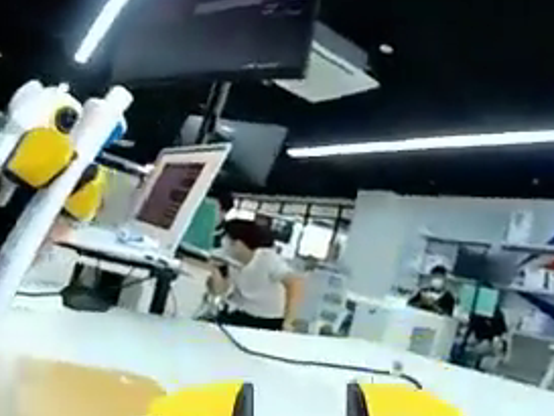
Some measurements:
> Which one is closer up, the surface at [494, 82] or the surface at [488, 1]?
The surface at [488, 1] sits closer.
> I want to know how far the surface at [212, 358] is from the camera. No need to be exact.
0.6 meters from the camera.
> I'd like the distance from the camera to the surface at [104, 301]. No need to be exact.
About 0.7 meters from the camera.
